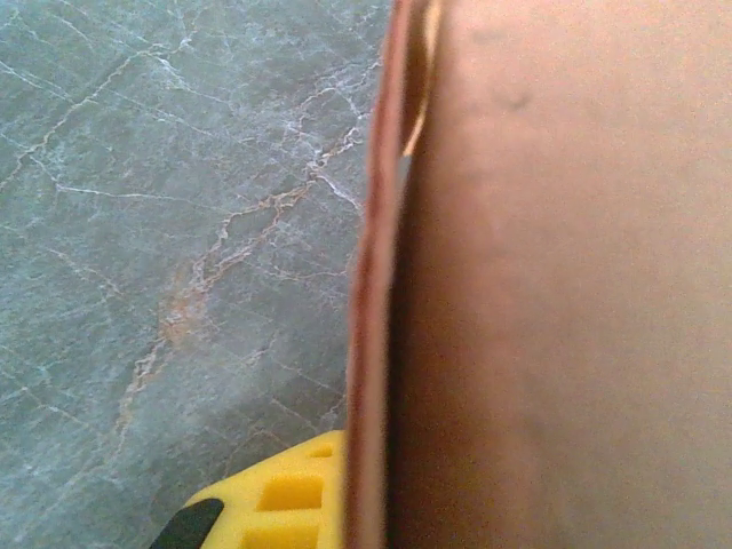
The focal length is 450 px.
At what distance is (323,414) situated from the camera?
11.4 centimetres

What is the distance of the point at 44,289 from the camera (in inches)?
4.03

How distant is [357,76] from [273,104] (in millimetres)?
40

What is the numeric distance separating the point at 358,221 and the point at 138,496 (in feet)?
0.305

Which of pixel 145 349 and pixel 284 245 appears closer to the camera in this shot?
pixel 145 349

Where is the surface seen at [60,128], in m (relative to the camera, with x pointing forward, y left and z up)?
(0.120, 0.081, 0.039)

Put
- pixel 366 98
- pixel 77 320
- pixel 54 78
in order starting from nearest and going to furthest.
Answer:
pixel 77 320
pixel 54 78
pixel 366 98

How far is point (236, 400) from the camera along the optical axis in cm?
10.8

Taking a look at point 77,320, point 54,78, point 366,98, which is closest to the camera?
point 77,320

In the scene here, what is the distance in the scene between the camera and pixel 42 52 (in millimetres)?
127

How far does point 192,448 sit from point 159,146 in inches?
3.28

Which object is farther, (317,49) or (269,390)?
(317,49)

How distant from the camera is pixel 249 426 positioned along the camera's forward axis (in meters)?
0.107

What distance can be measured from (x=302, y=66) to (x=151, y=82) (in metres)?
0.053

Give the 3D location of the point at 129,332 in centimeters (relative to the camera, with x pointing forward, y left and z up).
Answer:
(10.5, 5.4, -1.3)

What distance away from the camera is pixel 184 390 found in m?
0.105

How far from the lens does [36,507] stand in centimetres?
8.6

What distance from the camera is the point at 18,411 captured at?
9.2 centimetres

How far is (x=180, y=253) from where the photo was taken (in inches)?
4.63

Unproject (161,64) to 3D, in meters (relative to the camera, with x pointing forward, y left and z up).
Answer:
(0.140, 0.062, 0.066)

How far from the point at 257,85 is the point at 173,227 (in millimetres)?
62

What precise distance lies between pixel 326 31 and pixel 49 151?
0.363ft

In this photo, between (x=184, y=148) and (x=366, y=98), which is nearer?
(x=184, y=148)
